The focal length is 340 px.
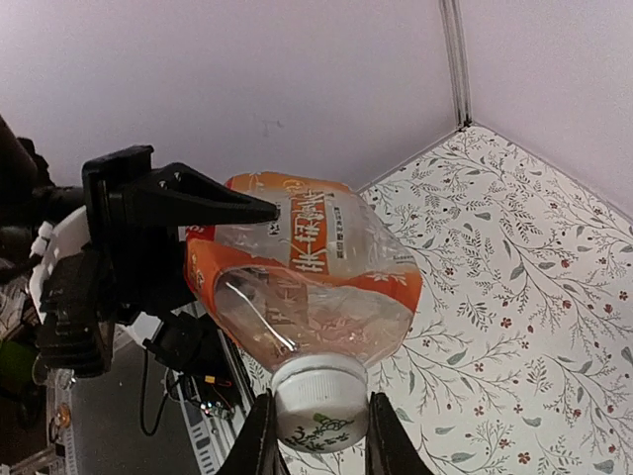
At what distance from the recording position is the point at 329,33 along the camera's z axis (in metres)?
0.525

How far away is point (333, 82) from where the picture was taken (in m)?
0.588

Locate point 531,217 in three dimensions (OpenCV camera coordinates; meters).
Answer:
(0.383, -0.033, 0.520)

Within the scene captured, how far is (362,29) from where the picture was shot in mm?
541

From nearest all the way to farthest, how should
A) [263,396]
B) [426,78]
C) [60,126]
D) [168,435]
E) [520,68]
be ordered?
[263,396]
[60,126]
[168,435]
[520,68]
[426,78]

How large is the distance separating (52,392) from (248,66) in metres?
0.898

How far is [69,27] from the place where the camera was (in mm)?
333

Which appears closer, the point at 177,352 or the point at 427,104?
the point at 177,352

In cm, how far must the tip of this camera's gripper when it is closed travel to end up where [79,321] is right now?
8.9

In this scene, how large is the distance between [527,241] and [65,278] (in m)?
0.598

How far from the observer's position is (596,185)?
494mm

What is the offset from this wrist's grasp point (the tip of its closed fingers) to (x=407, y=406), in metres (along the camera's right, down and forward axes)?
(0.121, 0.179, 0.315)

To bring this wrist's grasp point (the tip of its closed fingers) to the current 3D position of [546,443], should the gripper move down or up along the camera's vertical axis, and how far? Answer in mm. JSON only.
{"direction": "down", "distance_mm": 213}

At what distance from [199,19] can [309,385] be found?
534mm

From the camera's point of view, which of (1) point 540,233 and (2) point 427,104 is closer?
(1) point 540,233

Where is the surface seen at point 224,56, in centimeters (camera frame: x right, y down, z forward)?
(-15.2, -28.9, 47.8)

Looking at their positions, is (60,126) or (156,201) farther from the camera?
(60,126)

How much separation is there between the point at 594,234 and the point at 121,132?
821 mm

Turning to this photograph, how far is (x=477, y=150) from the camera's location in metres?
0.667

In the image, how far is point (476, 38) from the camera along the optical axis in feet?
1.877

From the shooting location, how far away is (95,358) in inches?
4.00

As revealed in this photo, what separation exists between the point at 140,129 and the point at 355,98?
0.404 meters

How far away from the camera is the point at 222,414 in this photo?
1.555 feet

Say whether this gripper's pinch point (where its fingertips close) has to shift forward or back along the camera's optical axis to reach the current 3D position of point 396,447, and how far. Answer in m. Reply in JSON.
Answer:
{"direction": "back", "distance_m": 0.030}

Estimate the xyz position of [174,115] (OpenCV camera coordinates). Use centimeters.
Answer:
(-23.7, -19.9, 49.9)

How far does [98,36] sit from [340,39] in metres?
0.410

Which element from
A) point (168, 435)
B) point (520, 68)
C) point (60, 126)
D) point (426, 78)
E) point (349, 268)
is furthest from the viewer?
point (426, 78)
